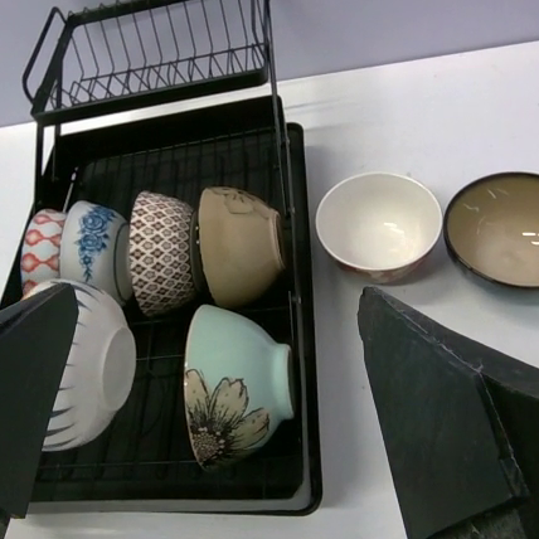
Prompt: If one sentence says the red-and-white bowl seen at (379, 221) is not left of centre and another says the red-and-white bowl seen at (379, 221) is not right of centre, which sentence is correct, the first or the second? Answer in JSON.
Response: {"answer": "the first"}

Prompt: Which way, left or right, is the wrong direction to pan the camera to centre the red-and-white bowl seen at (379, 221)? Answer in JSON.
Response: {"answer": "left"}

